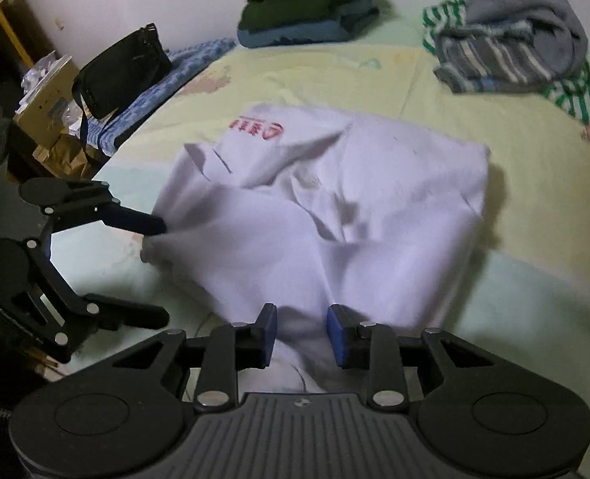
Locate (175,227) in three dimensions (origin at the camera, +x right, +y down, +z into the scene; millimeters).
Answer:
(-99, -10, 233)

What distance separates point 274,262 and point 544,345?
0.17 m

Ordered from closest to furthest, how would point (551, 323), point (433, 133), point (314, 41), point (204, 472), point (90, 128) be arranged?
point (204, 472) < point (551, 323) < point (433, 133) < point (314, 41) < point (90, 128)

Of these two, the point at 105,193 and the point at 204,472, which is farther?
the point at 105,193

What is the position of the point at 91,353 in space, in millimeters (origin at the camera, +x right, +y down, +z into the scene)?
(-188, 104, 213)

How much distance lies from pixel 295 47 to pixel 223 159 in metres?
0.32

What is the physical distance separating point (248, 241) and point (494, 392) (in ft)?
0.55

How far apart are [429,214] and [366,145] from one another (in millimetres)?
67

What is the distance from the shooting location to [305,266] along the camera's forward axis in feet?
0.52

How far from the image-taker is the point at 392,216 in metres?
0.17

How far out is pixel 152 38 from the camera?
1.777ft

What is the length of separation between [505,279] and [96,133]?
2.687 feet

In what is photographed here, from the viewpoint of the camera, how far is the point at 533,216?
0.548 feet

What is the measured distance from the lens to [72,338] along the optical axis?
11.4cm

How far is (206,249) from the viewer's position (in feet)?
0.69

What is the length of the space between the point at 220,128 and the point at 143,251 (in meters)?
0.19

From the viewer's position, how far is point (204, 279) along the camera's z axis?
7.61 inches

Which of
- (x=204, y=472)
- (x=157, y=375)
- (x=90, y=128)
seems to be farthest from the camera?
(x=90, y=128)

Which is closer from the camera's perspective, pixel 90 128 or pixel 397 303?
pixel 397 303

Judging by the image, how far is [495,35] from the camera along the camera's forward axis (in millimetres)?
250

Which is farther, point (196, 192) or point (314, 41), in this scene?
point (314, 41)

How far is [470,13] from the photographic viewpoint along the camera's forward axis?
275mm

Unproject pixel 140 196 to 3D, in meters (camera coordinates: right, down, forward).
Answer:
(-0.183, -0.051, 0.319)
